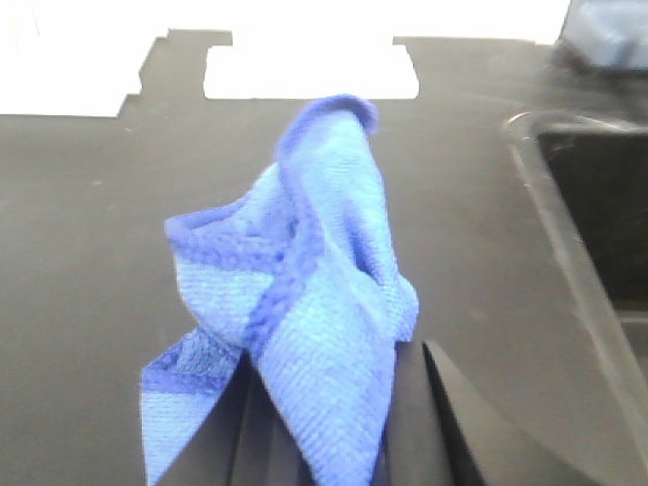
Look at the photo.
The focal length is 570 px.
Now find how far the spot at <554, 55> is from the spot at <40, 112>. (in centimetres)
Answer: 56.9
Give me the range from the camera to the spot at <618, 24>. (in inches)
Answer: 24.9
